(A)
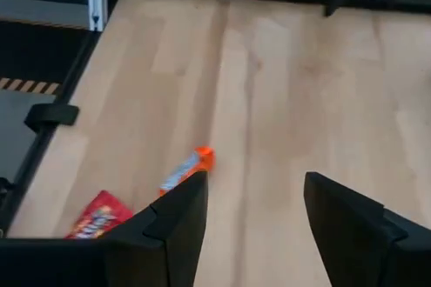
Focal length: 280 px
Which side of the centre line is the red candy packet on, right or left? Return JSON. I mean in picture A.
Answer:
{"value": "left"}
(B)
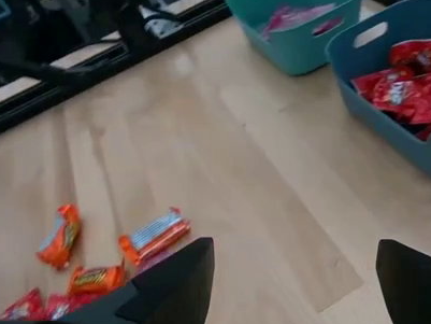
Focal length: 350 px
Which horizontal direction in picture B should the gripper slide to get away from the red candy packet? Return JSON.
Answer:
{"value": "right"}
